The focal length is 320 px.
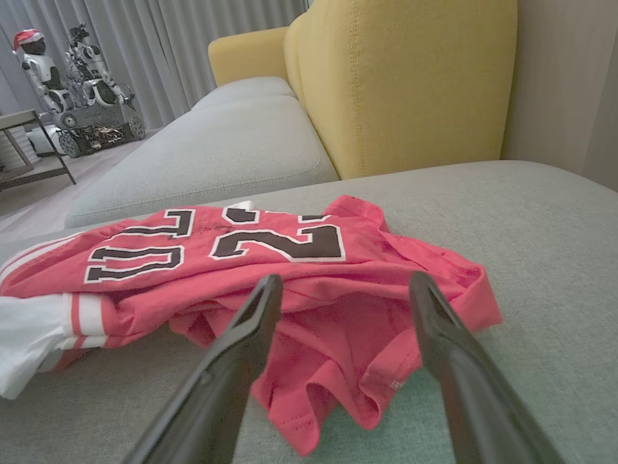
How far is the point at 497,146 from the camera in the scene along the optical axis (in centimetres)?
58.5

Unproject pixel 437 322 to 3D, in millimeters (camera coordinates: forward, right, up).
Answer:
(78, 33, -24)

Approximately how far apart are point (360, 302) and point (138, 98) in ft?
13.123

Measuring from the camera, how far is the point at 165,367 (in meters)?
0.206

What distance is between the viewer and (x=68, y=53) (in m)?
2.983

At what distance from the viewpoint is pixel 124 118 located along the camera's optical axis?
3130 mm

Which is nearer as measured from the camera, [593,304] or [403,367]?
[403,367]

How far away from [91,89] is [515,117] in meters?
3.506

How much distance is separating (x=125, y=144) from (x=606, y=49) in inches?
134.70

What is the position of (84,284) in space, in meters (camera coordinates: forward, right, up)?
(0.195, -0.131, -0.031)

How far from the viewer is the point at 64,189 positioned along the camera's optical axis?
2086 millimetres

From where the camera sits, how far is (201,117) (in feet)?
3.858

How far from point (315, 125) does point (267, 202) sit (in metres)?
0.730

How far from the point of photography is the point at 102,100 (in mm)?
3036

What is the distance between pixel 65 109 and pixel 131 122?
58.5 cm

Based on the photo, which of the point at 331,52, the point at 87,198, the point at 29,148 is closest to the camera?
the point at 331,52

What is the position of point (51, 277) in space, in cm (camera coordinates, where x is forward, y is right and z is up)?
(20.1, -15.4, -2.8)

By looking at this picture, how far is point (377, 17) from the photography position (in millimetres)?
480

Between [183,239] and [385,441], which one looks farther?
[183,239]

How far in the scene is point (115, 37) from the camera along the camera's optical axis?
3.246 metres

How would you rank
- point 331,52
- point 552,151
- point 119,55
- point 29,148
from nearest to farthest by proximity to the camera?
1. point 552,151
2. point 331,52
3. point 29,148
4. point 119,55

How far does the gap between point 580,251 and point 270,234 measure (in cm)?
24.5
